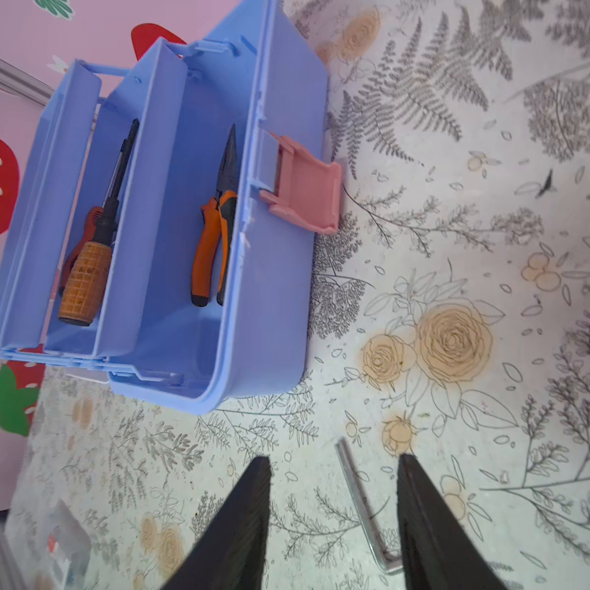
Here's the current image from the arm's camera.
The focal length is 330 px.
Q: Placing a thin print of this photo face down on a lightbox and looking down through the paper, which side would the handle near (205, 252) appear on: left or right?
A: Right
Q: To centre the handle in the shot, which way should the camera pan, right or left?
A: Left
